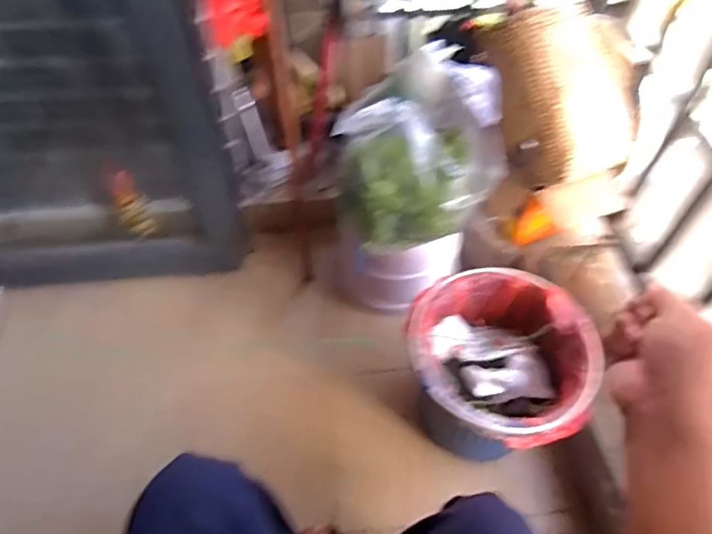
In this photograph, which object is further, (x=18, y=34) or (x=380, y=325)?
(x=380, y=325)

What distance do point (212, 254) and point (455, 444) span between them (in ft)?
2.26

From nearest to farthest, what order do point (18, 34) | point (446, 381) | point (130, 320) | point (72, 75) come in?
point (446, 381)
point (18, 34)
point (72, 75)
point (130, 320)

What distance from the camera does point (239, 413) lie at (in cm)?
118.7

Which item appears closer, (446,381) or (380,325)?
(446,381)

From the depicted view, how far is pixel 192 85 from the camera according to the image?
94.9 cm

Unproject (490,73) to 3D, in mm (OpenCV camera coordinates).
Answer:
(226, -323, 889)

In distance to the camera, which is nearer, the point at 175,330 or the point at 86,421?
the point at 86,421

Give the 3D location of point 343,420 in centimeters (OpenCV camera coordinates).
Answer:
(-2.7, 33.1, 114.7)

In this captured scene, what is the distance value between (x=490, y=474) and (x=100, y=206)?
3.733 ft

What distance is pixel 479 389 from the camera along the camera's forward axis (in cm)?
86.5

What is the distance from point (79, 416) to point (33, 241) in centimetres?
48.0

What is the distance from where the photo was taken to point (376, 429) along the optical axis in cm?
111.3

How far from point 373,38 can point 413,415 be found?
2.895 feet

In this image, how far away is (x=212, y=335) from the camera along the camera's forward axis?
1.26 meters

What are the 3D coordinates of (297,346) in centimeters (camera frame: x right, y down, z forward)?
(-13.9, 18.9, 126.0)

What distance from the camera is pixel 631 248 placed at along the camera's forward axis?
1.06 meters

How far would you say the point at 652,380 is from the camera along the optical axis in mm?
376

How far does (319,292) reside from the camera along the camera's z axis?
1273 mm

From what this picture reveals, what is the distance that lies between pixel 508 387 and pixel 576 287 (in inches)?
9.54

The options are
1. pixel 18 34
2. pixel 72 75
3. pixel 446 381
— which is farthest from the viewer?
pixel 72 75

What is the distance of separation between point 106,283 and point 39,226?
0.784ft

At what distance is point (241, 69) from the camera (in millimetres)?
1182
